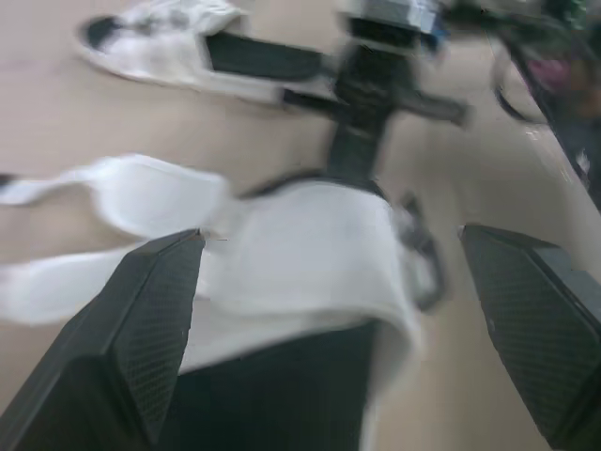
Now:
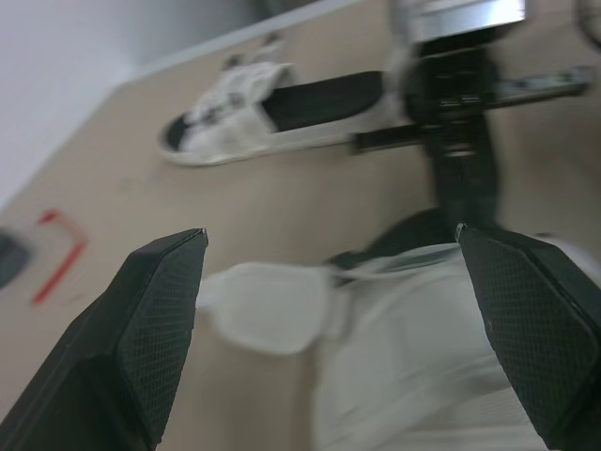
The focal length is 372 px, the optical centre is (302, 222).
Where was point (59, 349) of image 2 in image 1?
on the gripper
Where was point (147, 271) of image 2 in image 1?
on the gripper
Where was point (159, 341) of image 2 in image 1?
on the gripper
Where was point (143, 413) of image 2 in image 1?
on the gripper
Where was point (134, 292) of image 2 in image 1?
on the gripper
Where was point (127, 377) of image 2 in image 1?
on the gripper
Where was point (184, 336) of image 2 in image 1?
on the gripper
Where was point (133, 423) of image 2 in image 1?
on the gripper
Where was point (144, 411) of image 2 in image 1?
on the gripper
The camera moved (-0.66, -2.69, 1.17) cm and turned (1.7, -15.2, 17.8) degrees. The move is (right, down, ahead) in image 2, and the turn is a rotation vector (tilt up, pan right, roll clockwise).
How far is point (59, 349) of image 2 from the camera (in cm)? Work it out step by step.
In image 1: it moves with the camera, so can't triangulate
Estimated depth ≈ 5.7 cm
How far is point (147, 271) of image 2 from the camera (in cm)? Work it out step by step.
In image 1: it moves with the camera, so can't triangulate
Estimated depth ≈ 6.9 cm
